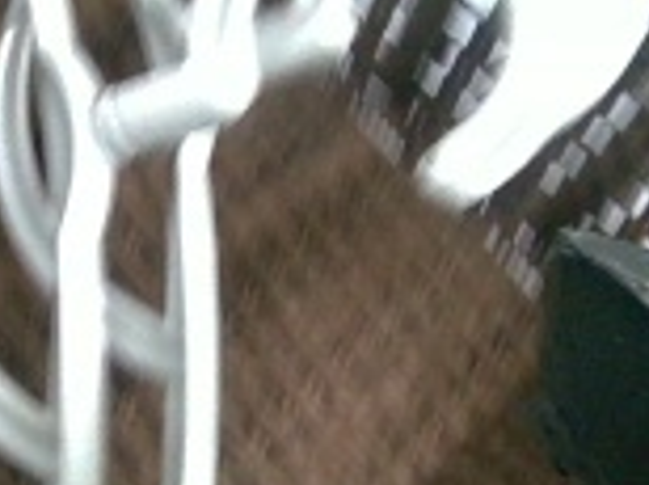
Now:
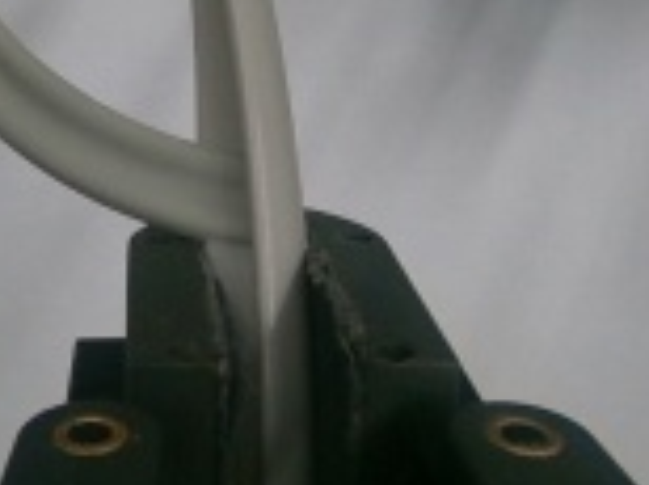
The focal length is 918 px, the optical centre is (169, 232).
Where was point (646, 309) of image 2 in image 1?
out of view
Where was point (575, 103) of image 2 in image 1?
out of view
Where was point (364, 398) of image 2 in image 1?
on the gripper
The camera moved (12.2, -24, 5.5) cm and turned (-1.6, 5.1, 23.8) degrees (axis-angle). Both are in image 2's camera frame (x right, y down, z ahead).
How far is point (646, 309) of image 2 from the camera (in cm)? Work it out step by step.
In image 1: out of view, so can't triangulate
Depth ≈ 30.7 cm
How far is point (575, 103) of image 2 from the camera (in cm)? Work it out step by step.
In image 1: out of view, so can't triangulate
Depth ≈ 33.7 cm
